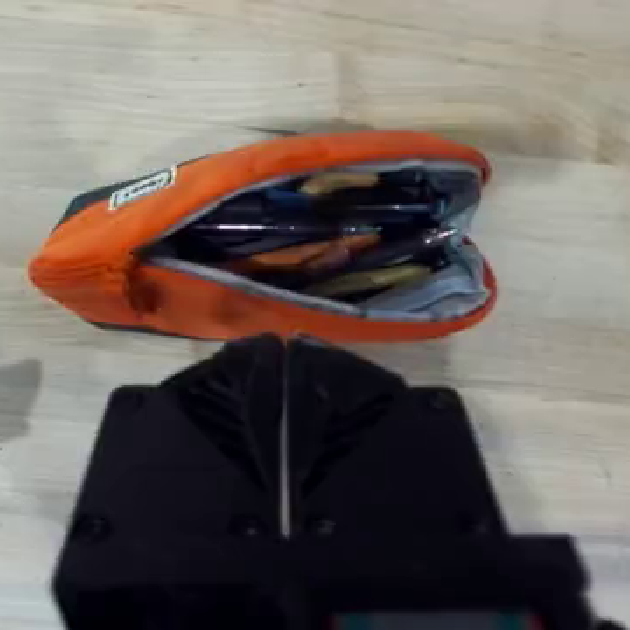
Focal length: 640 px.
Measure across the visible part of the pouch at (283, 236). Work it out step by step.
Actual size ~ 20.6 cm
Edge pixels: (51, 236), (464, 236)
Apparent size = 464 - 51 = 413 px
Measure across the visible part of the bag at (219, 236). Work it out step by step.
Actual size ~ 20.6 cm
Edge pixels: (51, 236), (464, 236)
Apparent size = 464 - 51 = 413 px
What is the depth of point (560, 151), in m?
0.357
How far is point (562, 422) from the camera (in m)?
0.380
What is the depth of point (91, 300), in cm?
30.5
